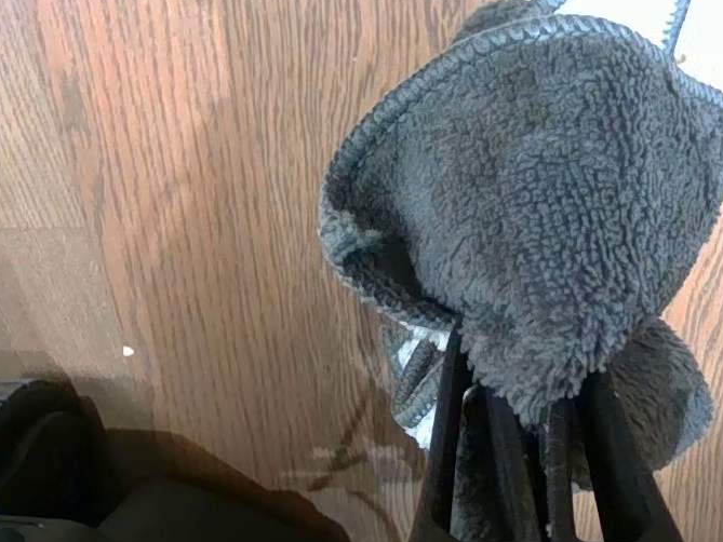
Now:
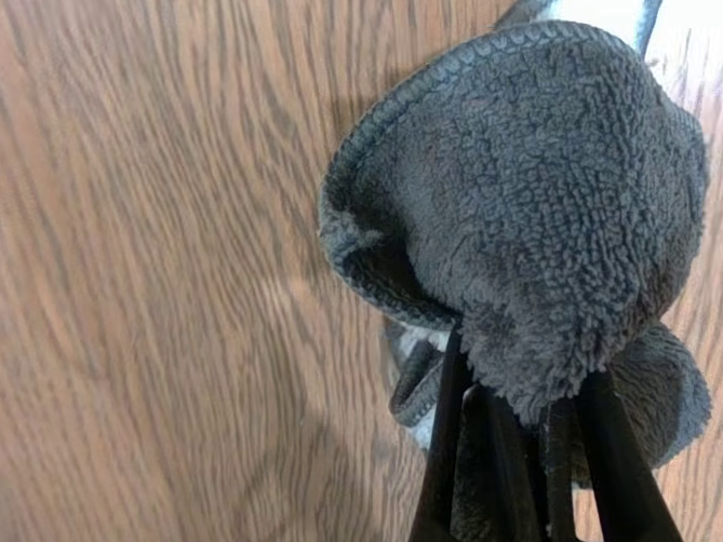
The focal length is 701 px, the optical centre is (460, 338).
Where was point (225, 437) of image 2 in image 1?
[290, 77]
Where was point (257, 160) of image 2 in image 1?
out of view
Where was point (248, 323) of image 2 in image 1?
out of view
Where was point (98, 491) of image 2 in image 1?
[177, 131]
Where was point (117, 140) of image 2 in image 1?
out of view
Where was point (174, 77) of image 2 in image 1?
out of view
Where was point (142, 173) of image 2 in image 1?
out of view
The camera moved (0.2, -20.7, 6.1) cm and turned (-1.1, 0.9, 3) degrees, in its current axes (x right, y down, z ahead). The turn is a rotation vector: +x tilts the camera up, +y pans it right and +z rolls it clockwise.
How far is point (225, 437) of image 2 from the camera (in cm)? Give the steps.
Match in image 1: (290, 77)
Lens distortion: small
Corrected for the turn = (290, 77) rotated by (1.1, -0.9, -3) degrees = (263, 70)
Shift in y = 70 - 437 = -367 px
Pixels from centre = 70 - 338 = -268 px
Depth = (focal length * move down - pixels from centre * move ahead) / shift = (701 * (-20.7) - (-268) * 6.1) / (-367) = (-14510.7 - (-1634.8)) / (-367) = -12875.9 / (-367) = 35.1 cm
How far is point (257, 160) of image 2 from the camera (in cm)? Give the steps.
Match in image 1: out of view, so can't triangulate
Depth by eye ≈ 28.1 cm
